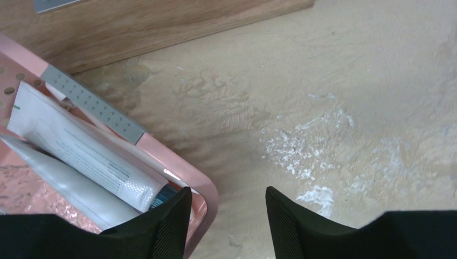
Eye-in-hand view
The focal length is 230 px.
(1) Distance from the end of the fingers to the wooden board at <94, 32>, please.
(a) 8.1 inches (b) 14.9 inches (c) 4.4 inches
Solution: a
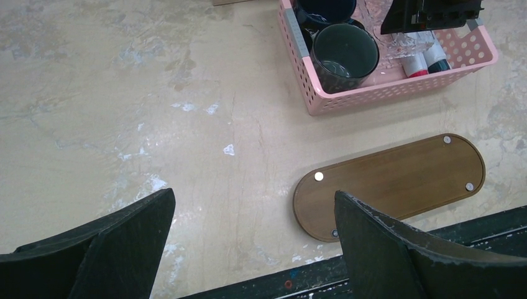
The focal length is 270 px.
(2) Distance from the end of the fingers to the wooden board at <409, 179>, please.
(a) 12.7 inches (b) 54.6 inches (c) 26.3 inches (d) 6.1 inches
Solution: a
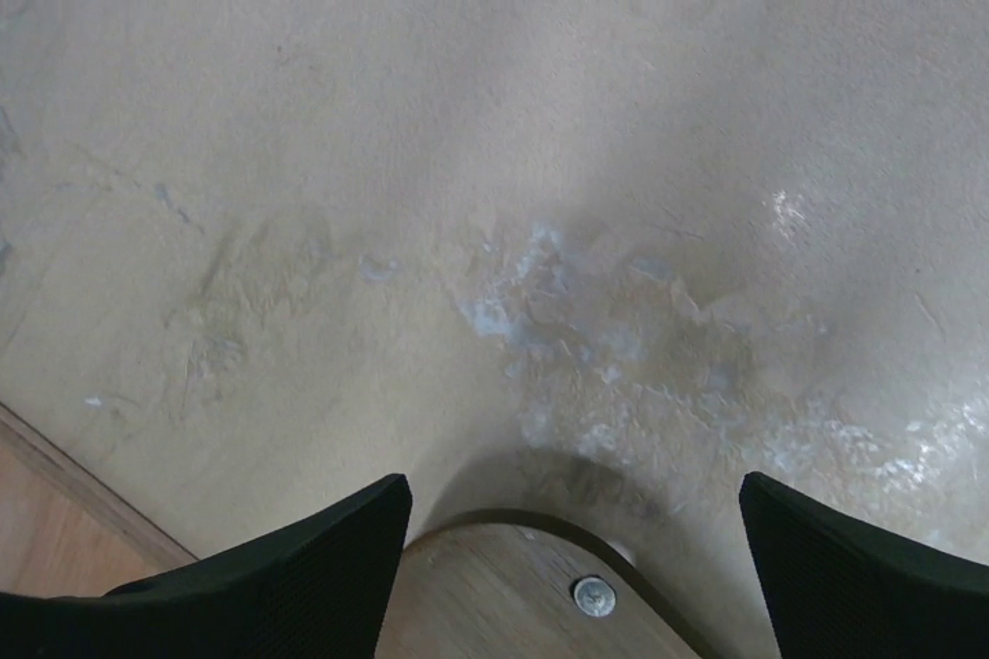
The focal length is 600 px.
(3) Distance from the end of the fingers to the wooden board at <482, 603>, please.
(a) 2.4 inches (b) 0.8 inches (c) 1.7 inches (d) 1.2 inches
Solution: a
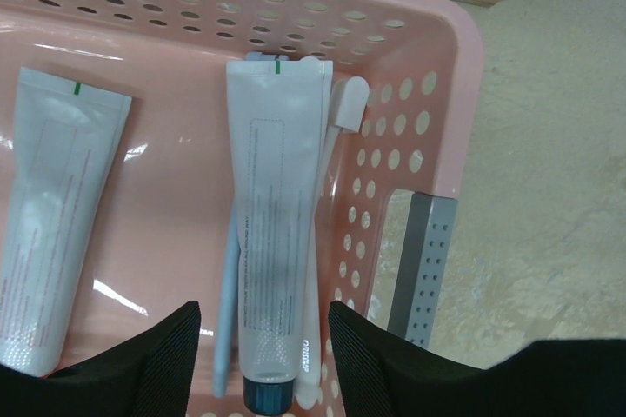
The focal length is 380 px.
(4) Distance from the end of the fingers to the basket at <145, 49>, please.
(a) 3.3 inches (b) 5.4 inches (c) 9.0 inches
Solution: b
